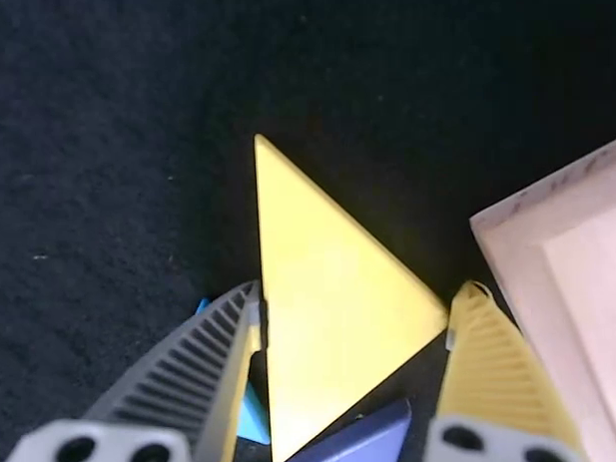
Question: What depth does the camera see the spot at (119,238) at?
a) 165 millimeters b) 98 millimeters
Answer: b)

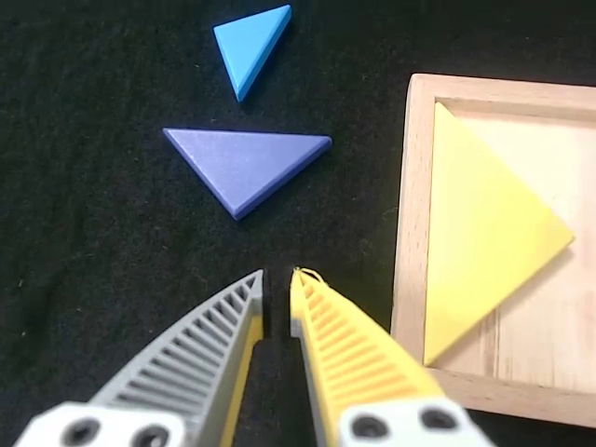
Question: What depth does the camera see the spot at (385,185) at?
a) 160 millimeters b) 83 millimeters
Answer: a)

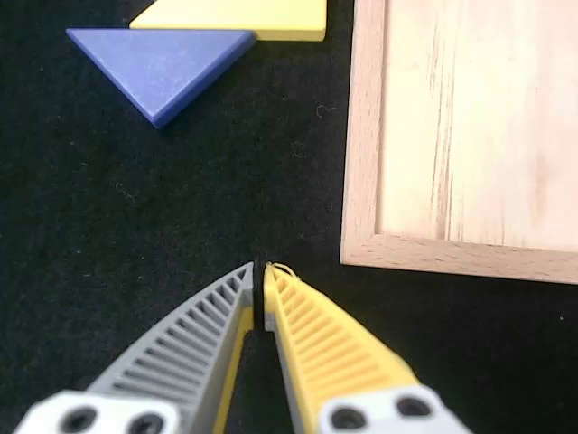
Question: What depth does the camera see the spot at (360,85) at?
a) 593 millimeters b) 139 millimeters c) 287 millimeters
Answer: b)

